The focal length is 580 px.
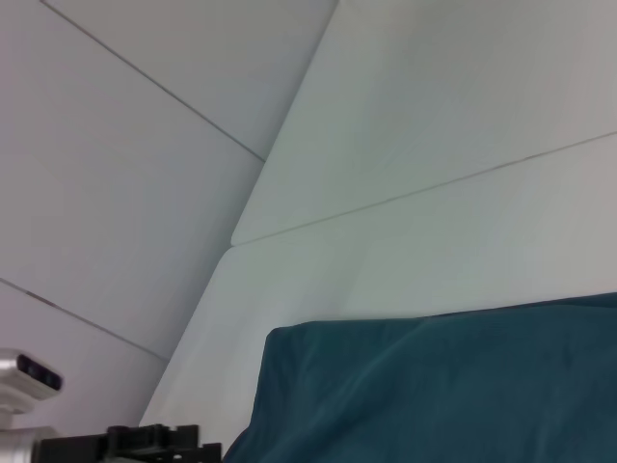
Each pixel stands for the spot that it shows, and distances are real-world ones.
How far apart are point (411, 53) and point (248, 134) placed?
1.279 feet

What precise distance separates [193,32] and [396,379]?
0.792m

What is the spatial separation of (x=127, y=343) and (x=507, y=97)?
28.02 inches

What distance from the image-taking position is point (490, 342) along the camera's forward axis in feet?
1.359

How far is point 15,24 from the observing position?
873 millimetres

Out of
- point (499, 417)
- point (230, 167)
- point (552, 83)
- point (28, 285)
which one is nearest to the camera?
point (499, 417)

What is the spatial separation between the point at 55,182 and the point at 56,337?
24.0 cm

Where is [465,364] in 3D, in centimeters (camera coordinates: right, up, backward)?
(10.8, -9.3, -42.2)

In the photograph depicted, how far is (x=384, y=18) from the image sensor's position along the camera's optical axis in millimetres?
968

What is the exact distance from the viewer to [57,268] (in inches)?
36.07

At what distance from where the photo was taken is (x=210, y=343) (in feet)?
2.786

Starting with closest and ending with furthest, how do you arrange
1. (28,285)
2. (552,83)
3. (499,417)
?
(499,417) → (552,83) → (28,285)

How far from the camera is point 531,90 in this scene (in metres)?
0.542

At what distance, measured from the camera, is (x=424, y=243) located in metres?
0.547

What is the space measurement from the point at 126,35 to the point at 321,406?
0.726 metres

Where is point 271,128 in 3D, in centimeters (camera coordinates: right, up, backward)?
(-8.3, 20.4, -112.2)

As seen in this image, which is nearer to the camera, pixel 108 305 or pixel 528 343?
pixel 528 343

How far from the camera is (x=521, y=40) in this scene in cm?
60.3

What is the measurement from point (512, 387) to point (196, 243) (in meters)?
0.747

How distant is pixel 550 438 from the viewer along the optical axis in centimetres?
33.5

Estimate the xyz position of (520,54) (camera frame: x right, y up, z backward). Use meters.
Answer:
(0.206, 0.181, -0.591)

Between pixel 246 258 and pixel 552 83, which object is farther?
pixel 246 258

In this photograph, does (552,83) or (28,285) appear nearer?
(552,83)
